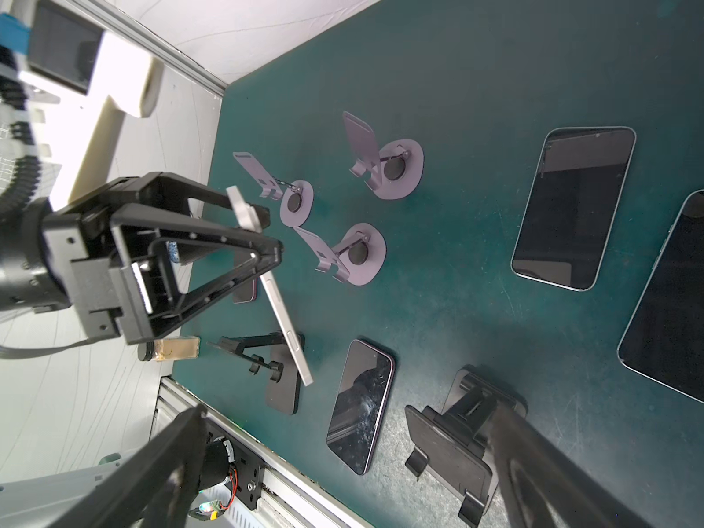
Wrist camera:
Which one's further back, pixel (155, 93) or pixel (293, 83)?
Pixel (293, 83)
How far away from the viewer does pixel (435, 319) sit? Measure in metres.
0.363 m
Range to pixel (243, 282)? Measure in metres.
0.186 m
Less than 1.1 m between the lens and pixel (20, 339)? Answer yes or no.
Yes
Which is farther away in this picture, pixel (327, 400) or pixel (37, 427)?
Pixel (37, 427)
